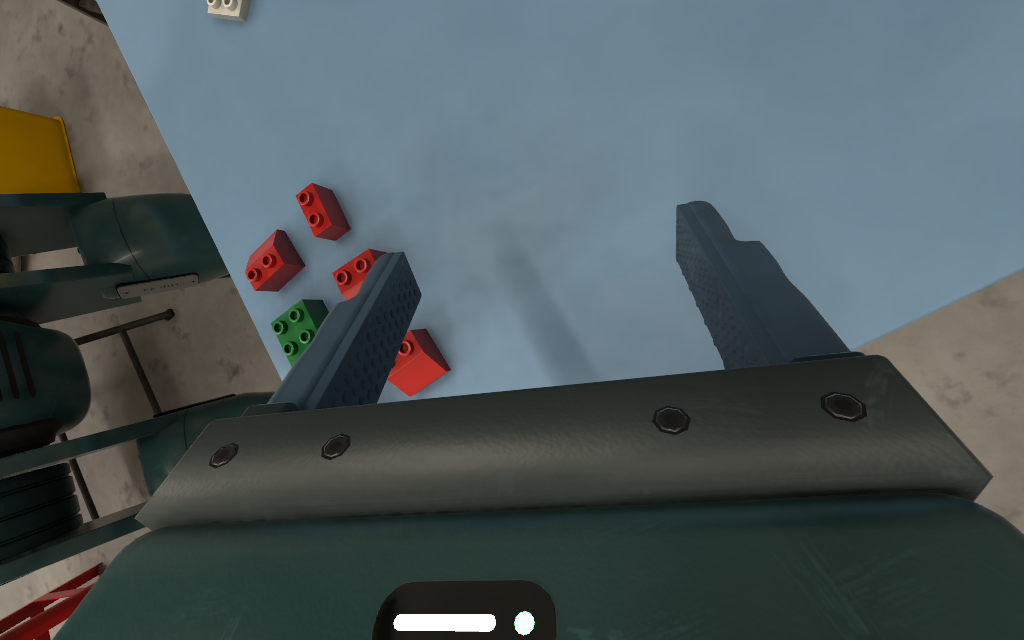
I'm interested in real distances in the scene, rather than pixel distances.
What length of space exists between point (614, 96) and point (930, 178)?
15.2 centimetres

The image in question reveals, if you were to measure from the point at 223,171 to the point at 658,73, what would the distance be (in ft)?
1.026

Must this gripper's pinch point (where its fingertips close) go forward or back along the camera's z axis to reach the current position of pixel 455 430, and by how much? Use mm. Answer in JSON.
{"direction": "back", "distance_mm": 86}

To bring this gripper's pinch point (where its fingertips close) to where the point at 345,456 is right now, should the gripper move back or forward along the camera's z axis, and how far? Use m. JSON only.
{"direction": "back", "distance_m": 0.085}

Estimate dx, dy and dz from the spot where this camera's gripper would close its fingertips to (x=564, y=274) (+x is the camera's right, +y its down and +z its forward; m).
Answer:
(0.022, -0.003, 0.097)

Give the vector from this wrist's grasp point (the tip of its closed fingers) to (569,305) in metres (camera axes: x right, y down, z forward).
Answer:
(0.024, 0.015, 0.097)

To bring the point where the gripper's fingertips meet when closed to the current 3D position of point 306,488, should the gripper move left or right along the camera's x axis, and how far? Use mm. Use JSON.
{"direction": "left", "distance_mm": 39}

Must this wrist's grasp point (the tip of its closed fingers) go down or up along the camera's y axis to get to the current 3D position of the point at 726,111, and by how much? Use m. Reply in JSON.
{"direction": "up", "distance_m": 0.084}

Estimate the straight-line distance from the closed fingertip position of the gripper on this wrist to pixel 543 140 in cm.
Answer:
12.8

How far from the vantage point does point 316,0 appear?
0.967 feet

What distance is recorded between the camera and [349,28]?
0.287 meters

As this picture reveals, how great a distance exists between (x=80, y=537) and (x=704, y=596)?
573 millimetres

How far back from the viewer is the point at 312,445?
0.069 m

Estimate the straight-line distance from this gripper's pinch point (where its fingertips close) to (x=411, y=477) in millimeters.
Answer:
104

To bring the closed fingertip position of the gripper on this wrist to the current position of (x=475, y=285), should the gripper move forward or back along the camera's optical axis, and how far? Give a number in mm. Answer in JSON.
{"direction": "forward", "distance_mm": 115}

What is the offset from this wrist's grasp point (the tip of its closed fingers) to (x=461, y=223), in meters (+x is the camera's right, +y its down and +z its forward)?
(-0.040, -0.037, 0.116)

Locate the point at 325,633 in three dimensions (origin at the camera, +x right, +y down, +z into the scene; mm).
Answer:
(-20, 33, 46)

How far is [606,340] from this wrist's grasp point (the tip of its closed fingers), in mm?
107

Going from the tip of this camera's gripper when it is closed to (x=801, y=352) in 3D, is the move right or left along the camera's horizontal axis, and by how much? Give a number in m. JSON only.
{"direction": "right", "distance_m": 0.044}

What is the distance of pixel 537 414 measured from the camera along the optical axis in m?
0.064
